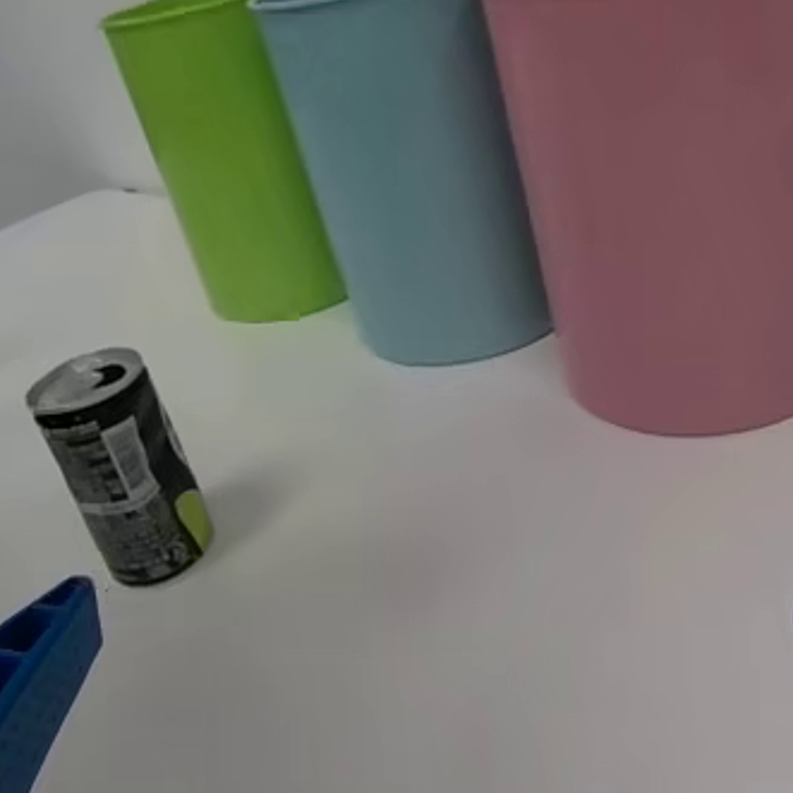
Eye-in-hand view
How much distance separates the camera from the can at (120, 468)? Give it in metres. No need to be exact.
~0.41 metres
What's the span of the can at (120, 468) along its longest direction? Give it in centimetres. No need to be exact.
~11 centimetres
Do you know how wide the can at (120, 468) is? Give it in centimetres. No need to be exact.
~5 centimetres
